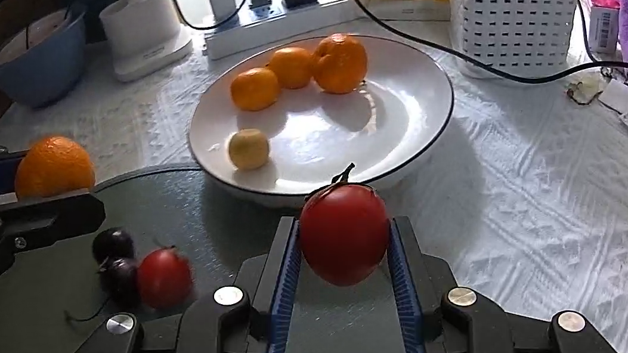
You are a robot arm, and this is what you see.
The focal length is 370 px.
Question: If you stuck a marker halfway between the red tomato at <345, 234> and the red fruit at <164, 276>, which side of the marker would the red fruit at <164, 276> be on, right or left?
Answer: Left

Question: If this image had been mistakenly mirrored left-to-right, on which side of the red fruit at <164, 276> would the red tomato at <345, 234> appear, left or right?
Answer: Left

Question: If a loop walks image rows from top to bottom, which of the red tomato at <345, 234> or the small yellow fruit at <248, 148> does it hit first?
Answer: The small yellow fruit

